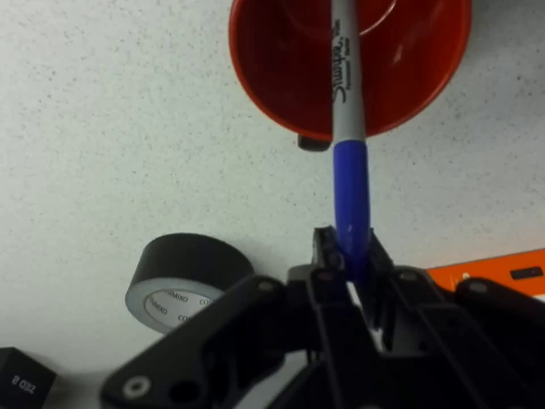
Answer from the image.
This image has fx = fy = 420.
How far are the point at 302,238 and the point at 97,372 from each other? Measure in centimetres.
49.2 cm.
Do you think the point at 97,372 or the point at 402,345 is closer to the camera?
The point at 402,345.
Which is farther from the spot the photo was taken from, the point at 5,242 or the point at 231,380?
The point at 5,242.
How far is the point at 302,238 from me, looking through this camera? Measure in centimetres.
36.8 cm.
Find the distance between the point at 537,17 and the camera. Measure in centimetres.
22.1 cm.
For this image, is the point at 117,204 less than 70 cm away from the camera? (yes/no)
Yes.
